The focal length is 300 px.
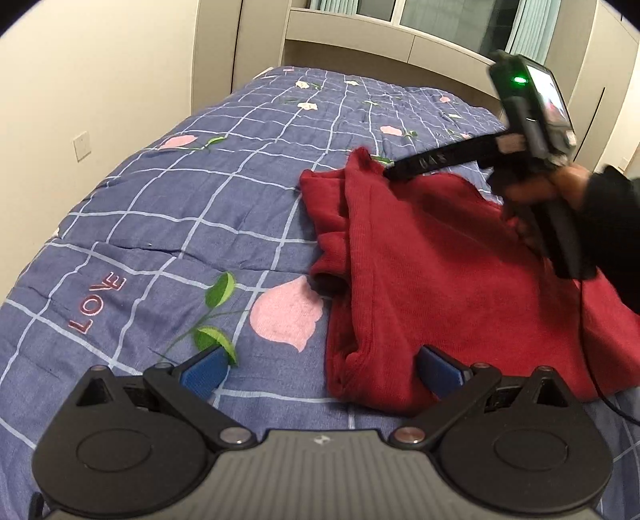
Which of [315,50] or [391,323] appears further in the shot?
[315,50]

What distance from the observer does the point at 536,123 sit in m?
0.143

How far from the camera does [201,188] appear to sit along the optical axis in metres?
0.234

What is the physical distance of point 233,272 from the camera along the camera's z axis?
0.185m

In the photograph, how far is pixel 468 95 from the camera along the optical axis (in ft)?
4.679

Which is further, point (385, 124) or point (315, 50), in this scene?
point (315, 50)

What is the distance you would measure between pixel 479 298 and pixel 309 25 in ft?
5.550

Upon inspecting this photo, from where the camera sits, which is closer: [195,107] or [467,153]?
[467,153]

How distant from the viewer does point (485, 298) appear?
17.6cm

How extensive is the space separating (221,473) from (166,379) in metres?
0.047

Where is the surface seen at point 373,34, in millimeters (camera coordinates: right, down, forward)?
(267, -1299, 1183)

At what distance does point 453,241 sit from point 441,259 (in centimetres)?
2.9

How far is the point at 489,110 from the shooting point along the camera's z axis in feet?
4.751

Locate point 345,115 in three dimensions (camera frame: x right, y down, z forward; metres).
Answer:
(0.040, -0.302, 0.497)

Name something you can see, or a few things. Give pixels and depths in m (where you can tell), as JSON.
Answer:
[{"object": "dark red knit garment", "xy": [432, 272], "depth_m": 0.178}, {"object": "window", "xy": [440, 15]}, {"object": "beige headboard shelf", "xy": [380, 43], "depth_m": 1.219}, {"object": "blue checked bedspread", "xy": [180, 208], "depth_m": 0.213}, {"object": "switch plate", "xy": [81, 144]}, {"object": "black cable", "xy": [592, 378]}]

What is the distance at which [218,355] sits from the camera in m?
0.122

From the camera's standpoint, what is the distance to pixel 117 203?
0.208m

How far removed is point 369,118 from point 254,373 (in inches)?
21.00
